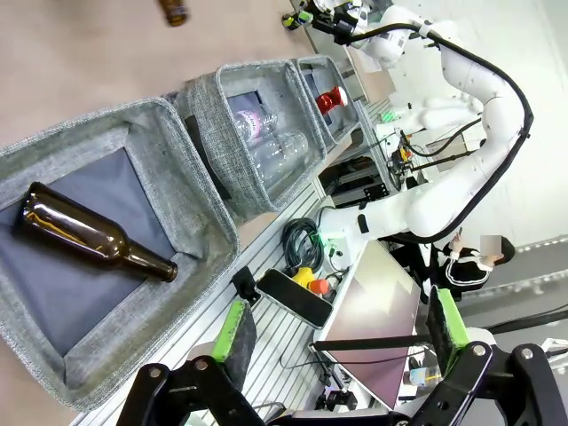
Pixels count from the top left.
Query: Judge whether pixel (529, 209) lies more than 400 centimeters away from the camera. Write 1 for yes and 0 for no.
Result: 0
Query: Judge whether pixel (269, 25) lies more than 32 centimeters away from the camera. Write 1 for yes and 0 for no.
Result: 1
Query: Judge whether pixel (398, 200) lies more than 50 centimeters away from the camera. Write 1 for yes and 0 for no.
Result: 1
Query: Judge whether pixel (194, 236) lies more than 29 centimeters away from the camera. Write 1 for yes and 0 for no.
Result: 1
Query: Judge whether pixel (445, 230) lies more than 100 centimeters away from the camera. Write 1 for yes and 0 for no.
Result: 0
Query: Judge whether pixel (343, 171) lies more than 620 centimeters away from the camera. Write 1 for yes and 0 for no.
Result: 0
